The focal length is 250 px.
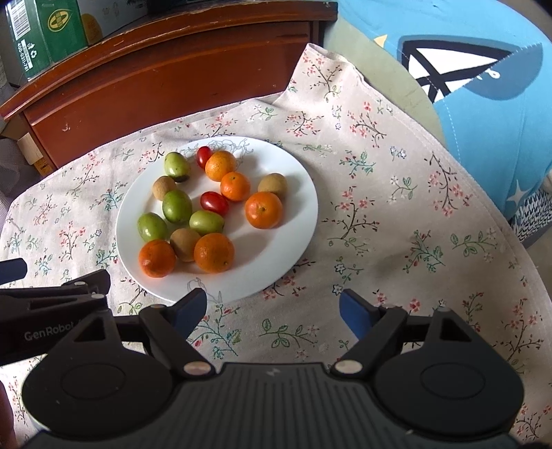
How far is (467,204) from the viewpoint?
160 millimetres

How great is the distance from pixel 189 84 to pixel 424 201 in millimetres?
314

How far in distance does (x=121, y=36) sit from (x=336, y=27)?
0.266 meters

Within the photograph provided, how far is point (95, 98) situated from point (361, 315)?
14.87 inches

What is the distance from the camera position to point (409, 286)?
19.9cm

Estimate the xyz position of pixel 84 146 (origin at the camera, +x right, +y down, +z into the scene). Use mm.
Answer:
(-285, -130, 298)

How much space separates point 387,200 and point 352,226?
0.053 meters

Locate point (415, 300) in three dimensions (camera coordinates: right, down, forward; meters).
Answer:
(0.124, 0.059, 0.192)

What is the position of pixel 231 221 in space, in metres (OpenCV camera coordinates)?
(-0.038, -0.010, 0.239)

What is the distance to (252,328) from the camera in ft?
0.618

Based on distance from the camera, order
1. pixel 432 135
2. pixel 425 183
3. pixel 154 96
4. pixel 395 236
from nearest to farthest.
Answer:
pixel 432 135
pixel 425 183
pixel 395 236
pixel 154 96

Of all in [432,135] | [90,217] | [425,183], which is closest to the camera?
[432,135]

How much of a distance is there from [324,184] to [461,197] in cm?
14.2

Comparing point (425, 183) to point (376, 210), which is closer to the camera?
point (425, 183)

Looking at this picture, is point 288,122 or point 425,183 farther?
point 288,122

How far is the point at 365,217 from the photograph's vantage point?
0.795ft

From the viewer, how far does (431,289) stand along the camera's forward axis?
0.639ft

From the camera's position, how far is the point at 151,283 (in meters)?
0.195

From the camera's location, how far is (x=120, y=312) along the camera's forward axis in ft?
0.644

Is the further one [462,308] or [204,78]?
[204,78]

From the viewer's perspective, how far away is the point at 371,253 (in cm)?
21.4

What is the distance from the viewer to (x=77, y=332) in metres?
0.061

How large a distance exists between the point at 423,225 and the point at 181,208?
0.729 ft
